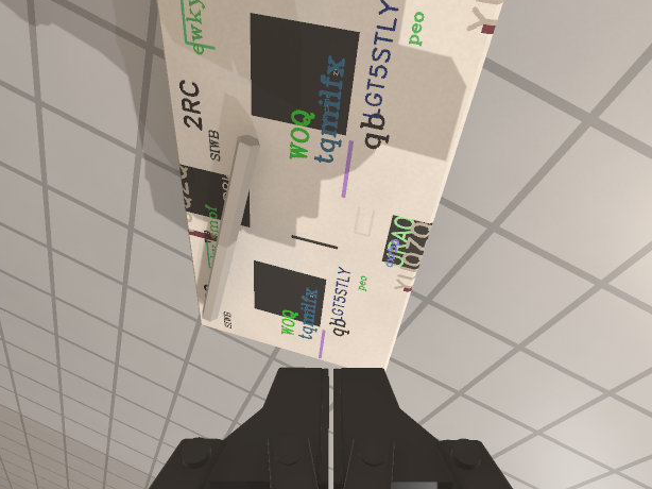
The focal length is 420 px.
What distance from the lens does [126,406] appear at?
11.11 inches

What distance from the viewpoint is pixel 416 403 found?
19.4 centimetres

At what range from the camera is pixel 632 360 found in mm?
146

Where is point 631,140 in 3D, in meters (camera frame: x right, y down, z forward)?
(0.076, -0.026, 0.105)

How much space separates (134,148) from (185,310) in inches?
3.23

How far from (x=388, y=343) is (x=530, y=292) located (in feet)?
0.18

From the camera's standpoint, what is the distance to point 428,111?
0.267 ft

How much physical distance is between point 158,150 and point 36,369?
0.742 ft

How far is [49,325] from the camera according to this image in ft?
0.80

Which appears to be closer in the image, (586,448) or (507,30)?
(507,30)

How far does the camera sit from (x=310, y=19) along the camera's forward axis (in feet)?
0.25

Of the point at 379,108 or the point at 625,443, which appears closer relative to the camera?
the point at 379,108

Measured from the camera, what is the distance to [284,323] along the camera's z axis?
0.434ft

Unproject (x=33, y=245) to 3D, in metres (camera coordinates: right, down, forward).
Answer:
(-0.138, 0.000, 0.201)

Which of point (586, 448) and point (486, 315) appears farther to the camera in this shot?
point (586, 448)

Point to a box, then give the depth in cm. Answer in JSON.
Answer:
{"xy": [327, 149], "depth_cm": 9.2}

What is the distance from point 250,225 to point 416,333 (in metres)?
0.09

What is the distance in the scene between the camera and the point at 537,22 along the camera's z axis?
95 mm
